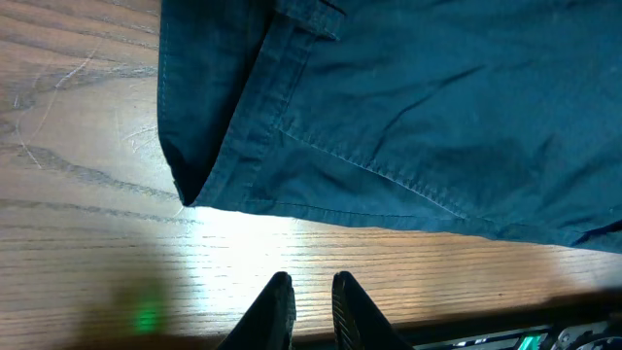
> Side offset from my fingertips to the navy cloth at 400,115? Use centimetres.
5.2 centimetres right
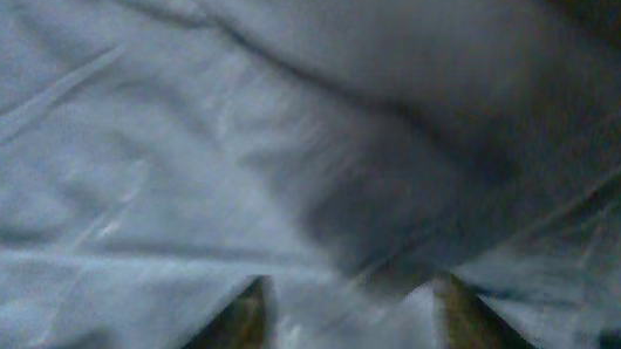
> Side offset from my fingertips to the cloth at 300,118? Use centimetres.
1.8 centimetres left
